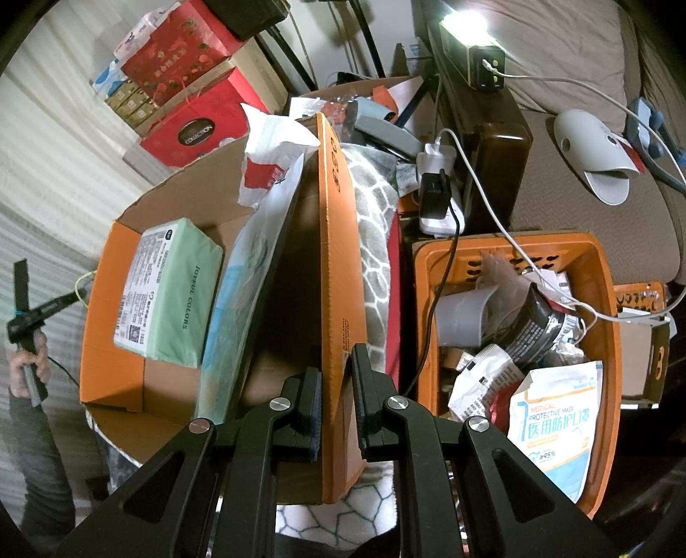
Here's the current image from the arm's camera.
Prompt: If you stretched a string from pixel 486,157 straight to pixel 258,390, how long would it be? Roughly is fine.
Response: approximately 359 millimeters

Prompt: Find a blue-white plastic bag. Give the pixel, then the depth in mm. It may not be in the frame, in which case answer "None".
Response: 253,266, 145 millimeters

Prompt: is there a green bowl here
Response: no

Prompt: 70 millimeters — is pixel 548,393 closer than that to the camera?
Response: no

Prompt: Where in the image can you see a green tissue pack? It may not be in the frame, in which case answer "None".
Response: 171,292

